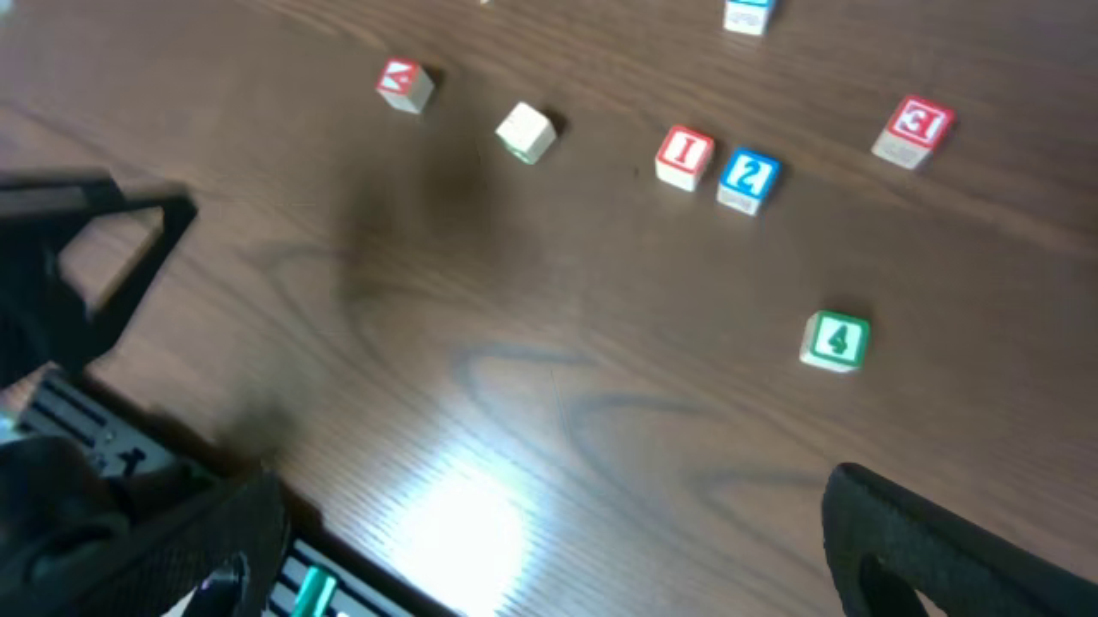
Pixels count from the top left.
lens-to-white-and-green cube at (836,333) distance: 13.3in
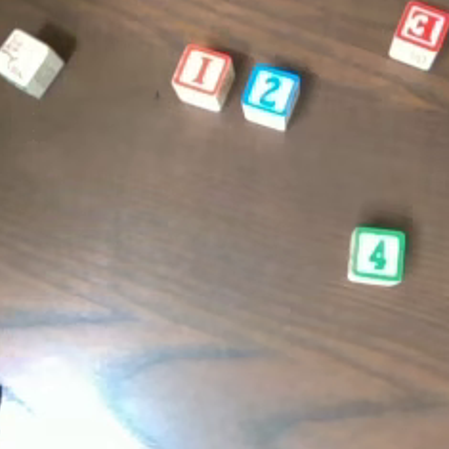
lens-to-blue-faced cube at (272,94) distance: 15.4in
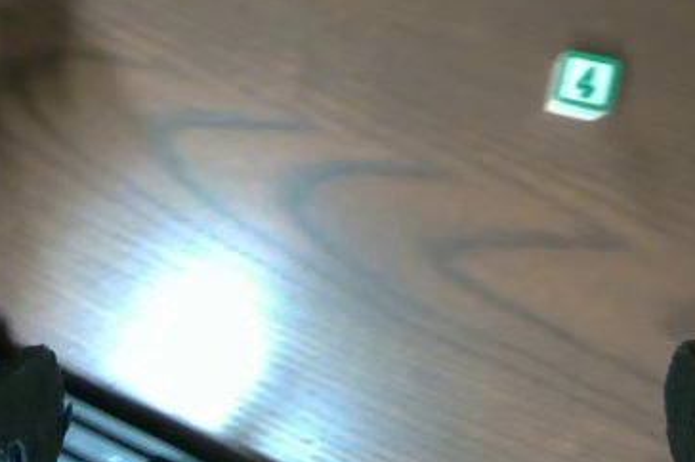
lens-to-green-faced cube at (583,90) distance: 13.1in
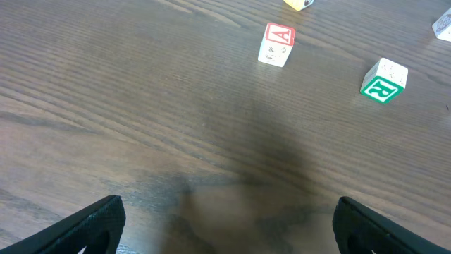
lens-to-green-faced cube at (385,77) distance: 8.9in
